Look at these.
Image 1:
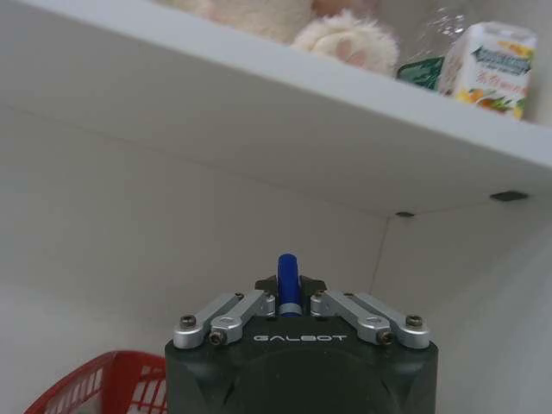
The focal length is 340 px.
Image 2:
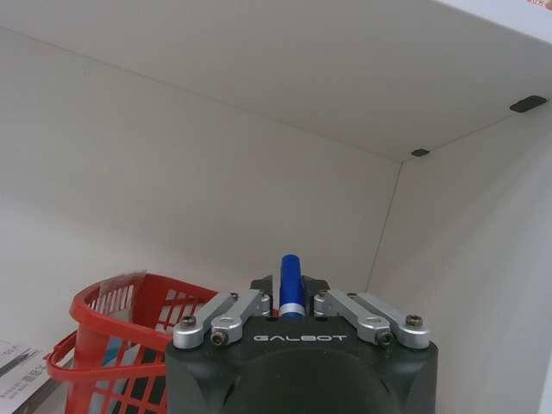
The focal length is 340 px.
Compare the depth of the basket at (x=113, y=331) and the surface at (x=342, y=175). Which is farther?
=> The surface at (x=342, y=175)
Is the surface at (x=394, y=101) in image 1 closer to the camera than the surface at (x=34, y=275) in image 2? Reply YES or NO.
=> YES
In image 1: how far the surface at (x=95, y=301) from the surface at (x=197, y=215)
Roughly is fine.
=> Approx. 0.14 m
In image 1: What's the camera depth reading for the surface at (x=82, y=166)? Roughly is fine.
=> Approx. 0.37 m
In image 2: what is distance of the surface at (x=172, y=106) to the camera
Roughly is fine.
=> Approx. 0.39 m
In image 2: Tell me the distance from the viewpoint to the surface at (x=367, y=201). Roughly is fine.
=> Approx. 0.40 m
